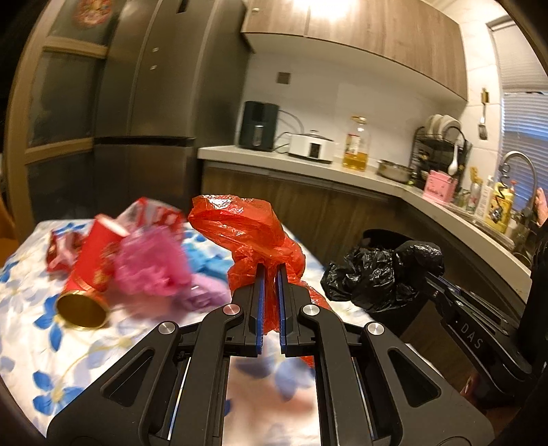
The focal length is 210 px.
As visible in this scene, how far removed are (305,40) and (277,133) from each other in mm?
681

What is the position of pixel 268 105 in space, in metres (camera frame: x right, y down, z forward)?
(-0.022, -0.676, 1.124)

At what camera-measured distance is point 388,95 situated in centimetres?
116.3

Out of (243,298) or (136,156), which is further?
(136,156)

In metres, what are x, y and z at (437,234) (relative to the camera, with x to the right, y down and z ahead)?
(0.586, 0.056, 0.563)

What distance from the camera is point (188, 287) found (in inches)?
9.61

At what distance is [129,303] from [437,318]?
78.2cm

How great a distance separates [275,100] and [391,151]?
92.7 cm

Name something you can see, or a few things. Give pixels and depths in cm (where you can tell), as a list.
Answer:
- red paper cup (91, 264)
- table (30, 326)
- crumpled red plastic bag (240, 226): 10.6 cm
- red-white wrapper (161, 215): 29.2 cm

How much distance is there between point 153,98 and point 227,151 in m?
0.450

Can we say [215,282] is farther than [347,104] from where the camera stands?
No

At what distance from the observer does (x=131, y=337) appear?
182mm

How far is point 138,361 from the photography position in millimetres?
46

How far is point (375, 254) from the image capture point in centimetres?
17.3

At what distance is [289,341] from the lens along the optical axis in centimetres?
6.5

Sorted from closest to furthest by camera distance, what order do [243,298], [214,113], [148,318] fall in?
1. [243,298]
2. [148,318]
3. [214,113]

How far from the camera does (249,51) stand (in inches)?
44.39

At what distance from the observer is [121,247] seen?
0.650 ft
